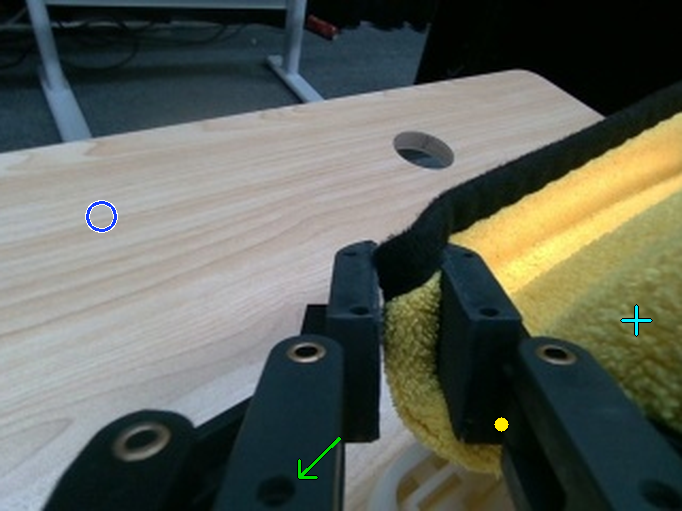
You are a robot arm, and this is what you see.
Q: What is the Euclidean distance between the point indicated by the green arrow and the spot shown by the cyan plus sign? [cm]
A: 6 cm
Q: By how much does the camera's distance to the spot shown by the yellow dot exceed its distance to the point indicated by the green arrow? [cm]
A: 3 cm
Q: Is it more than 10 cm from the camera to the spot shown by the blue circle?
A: yep
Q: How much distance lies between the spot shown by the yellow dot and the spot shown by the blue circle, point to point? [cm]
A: 24 cm
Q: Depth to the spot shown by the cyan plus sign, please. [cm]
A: 8 cm
